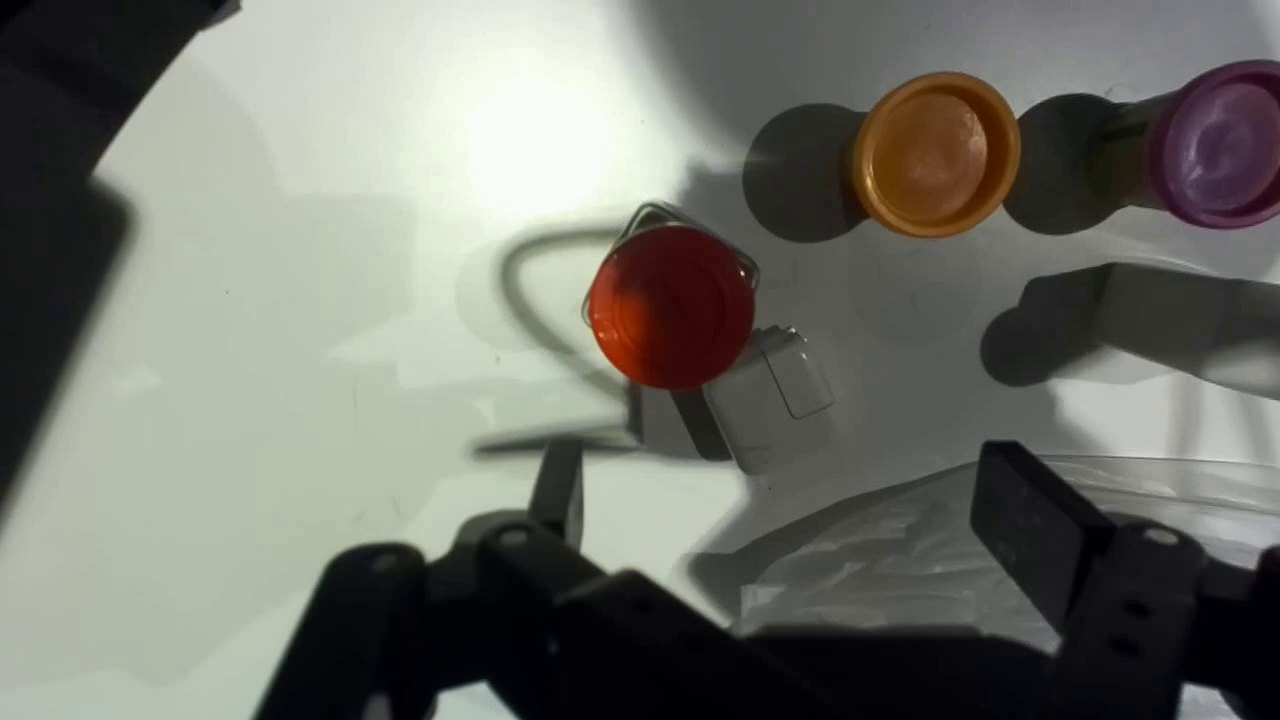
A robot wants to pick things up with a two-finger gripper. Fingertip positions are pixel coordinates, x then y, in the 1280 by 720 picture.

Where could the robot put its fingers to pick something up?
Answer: [[560, 303], [781, 284]]

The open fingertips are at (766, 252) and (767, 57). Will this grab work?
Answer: No

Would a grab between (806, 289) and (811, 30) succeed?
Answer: No

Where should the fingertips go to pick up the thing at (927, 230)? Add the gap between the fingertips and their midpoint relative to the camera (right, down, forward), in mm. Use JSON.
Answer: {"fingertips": [[904, 259], [908, 53]], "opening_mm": 70, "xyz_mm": [92, -72, 257]}

